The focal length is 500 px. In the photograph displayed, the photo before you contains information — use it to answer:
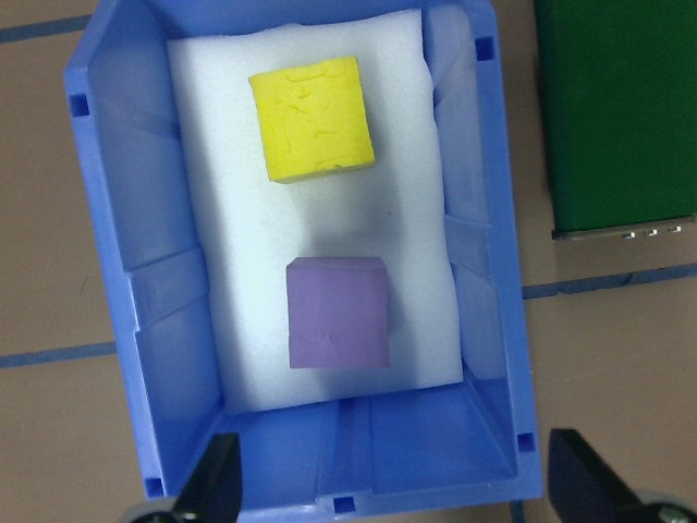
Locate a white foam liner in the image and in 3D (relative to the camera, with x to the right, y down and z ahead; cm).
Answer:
(241, 241), at (-7.7, -1.4, 34.6)

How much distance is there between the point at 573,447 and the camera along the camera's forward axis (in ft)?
0.420

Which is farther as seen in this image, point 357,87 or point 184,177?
point 184,177

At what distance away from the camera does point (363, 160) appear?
27.8cm

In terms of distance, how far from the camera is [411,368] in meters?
0.355

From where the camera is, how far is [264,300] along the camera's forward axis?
0.350m

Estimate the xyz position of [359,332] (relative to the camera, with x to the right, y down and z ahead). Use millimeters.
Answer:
(4, 41, 291)

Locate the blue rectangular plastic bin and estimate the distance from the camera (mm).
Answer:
(479,328), 291 mm

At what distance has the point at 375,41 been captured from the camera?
1.081 ft

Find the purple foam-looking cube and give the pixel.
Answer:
(339, 312)

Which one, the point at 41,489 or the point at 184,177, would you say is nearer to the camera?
the point at 184,177

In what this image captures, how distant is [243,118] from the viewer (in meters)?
0.337

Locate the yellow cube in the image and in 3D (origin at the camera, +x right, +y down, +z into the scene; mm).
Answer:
(313, 116), at (-22, -80, 277)

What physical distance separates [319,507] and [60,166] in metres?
0.303

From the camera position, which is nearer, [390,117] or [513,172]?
[390,117]

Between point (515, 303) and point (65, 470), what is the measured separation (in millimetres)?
379

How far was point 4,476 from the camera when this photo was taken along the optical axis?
407 millimetres

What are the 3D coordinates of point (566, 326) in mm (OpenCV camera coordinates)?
(161, 49, 380)

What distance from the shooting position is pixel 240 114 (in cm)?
33.7

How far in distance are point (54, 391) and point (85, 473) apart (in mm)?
71

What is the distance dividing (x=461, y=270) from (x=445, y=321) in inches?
1.97
